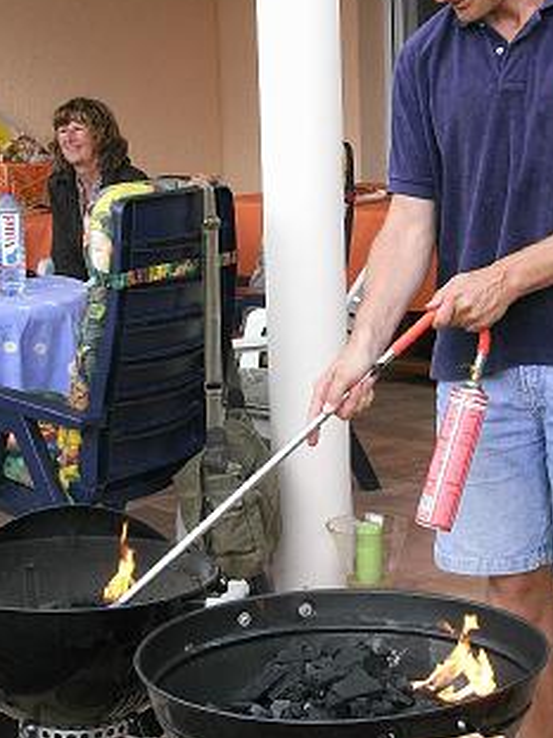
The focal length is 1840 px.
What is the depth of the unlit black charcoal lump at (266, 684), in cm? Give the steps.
Opposite edges: (247, 701), (287, 665)
Real size ≈ 6.9 cm
Size in pixels = √((287 − 247)² + (701 − 665)²) = 54 px
Depth = focal length × real size / size in pixels = 1840 × 6.9 / 54 = 235.1 cm
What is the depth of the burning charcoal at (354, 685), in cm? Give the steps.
Opposite edges: (338, 697), (372, 676)
Real size ≈ 4.9 cm
Size in pixels = √((372 − 338)² + (697 − 676)²) = 40 px
Depth = focal length × real size / size in pixels = 1840 × 4.9 / 40 = 225.4 cm
